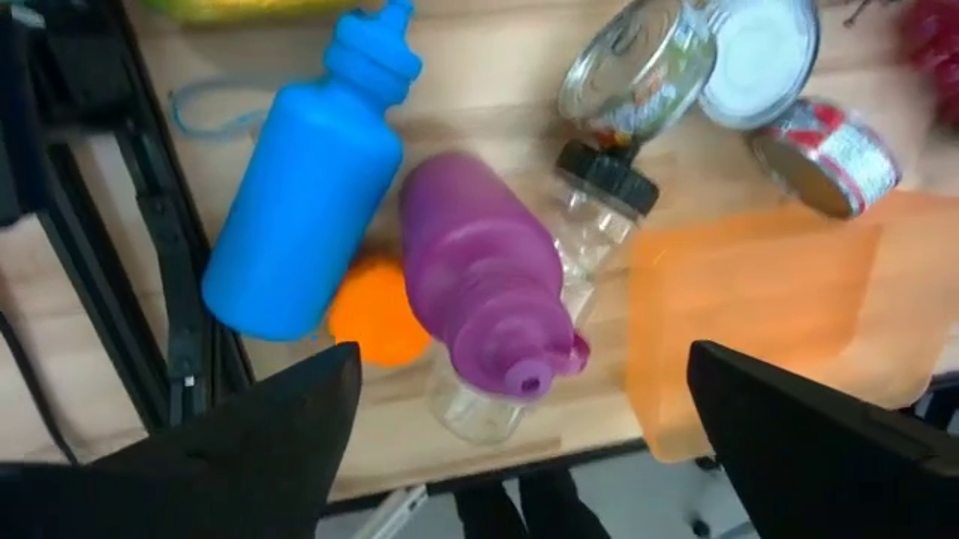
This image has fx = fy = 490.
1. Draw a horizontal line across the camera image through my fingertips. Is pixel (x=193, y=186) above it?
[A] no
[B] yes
B
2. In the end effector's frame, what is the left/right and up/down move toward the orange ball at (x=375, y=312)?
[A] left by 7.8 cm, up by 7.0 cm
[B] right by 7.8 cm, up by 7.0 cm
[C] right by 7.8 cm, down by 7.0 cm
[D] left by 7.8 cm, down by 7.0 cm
D
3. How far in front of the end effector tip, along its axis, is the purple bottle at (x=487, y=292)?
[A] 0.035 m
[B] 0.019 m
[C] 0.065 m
C
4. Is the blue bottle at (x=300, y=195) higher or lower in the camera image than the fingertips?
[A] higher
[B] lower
A
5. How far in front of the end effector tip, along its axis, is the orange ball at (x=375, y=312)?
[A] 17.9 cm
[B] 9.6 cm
A
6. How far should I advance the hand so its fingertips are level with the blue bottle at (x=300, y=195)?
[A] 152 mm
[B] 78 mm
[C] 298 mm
A
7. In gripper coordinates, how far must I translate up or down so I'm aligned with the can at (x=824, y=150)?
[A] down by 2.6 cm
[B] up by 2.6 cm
B
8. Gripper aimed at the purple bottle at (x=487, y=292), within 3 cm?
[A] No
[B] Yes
B
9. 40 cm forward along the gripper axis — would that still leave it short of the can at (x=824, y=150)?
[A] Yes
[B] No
B
